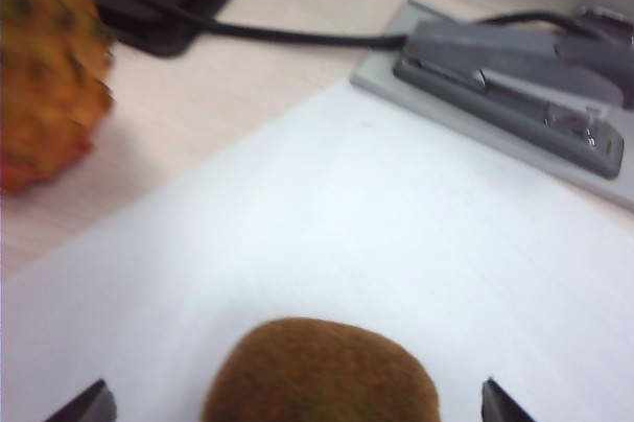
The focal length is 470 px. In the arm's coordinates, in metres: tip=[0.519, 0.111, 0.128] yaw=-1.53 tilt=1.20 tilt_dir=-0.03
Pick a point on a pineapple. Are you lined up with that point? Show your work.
Pineapple: at (42, 89)
Where the gripper would land if lowered straight down: (285, 420)
Error right in the image: about -0.089 m
Error up in the image: about 0.096 m
Image right, in the arm's axes = (cos(yaw), sin(yaw)) = (cos(-1.53), sin(-1.53)) = (0.041, -0.999)
Image up, in the arm's axes = (-sin(yaw), cos(yaw)) = (0.999, 0.041)
Move = error right * image right + error up * image up = -0.089 * (0.041, -0.999) + 0.096 * (0.999, 0.041) = (0.092, 0.093) m
New position = tip + move = (0.519, 0.111) + (0.092, 0.093) = (0.611, 0.204) m
Length of the move = sqrt(0.092^2 + 0.093^2) = 0.131 m
Lined up (within 0.02 m)? 0.131 >= 0.02, so no
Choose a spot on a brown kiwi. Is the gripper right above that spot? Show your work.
Brown kiwi: at (322, 392)
Where the gripper would land if lowered straight down: (285, 420)
Error right in the image: about 0.009 m
Error up in the image: about 0.007 m
Image right, in the arm's axes = (cos(yaw), sin(yaw)) = (cos(-1.53), sin(-1.53)) = (0.041, -0.999)
Image up, in the arm's axes = (-sin(yaw), cos(yaw)) = (0.999, 0.041)
Move = error right * image right + error up * image up = 0.009 * (0.041, -0.999) + 0.007 * (0.999, 0.041) = (0.007, -0.009) m
New position = tip + move = (0.519, 0.111) + (0.007, -0.009) = (0.526, 0.102) m
Length of the move = sqrt(0.007^2 + (-0.009)^2) = 0.011 m
Lined up (within 0.02 m)? 0.011 < 0.02, so yes
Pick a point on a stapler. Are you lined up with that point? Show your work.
Stapler: at (522, 89)
Where the gripper would land if lowered straight down: (285, 420)
Error right in the image: about 0.112 m
Error up in the image: about 0.174 m
Image right, in the arm's axes = (cos(yaw), sin(yaw)) = (cos(-1.53), sin(-1.53)) = (0.041, -0.999)
Image up, in the arm's axes = (-sin(yaw), cos(yaw)) = (0.999, 0.041)
Move = error right * image right + error up * image up = 0.112 * (0.041, -0.999) + 0.174 * (0.999, 0.041) = (0.178, -0.105) m
New position = tip + move = (0.519, 0.111) + (0.178, -0.105) = (0.697, 0.006) m
Length of the move = sqrt(0.178^2 + (-0.105)^2) = 0.207 m
Lined up (within 0.02 m)? 0.207 >= 0.02, so no
